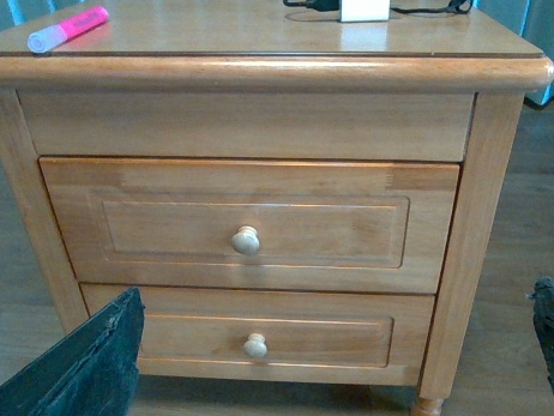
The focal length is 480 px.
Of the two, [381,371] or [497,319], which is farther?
[497,319]

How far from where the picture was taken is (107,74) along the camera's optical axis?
1.199ft

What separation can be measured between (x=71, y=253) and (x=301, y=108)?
280mm

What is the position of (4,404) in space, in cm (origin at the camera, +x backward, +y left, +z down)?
(-6.7, 3.8, 2.7)

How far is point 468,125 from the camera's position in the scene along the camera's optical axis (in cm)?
37.2

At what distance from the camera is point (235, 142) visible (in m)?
0.40

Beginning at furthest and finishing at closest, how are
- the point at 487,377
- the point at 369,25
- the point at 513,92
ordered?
the point at 487,377, the point at 369,25, the point at 513,92

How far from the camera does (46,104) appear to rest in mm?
396

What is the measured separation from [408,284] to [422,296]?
2.4 cm

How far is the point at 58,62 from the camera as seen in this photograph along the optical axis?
0.37 m

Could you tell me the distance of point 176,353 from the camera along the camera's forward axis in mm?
558

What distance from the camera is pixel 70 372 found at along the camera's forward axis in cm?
7.4

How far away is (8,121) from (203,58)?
0.18m

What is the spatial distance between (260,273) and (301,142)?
0.15 meters

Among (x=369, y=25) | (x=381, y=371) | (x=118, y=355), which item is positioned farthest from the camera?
(x=381, y=371)

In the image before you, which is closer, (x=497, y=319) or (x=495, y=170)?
(x=495, y=170)

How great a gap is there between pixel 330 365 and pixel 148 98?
0.35 meters

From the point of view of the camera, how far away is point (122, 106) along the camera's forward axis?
1.279 ft

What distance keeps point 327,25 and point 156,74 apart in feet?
0.58

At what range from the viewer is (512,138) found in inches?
14.74

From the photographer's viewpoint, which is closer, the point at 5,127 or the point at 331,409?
the point at 5,127

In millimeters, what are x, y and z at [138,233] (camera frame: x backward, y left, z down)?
(-462, 132, 24)

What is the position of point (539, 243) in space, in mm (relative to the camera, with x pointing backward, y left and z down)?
(-941, -527, 72)
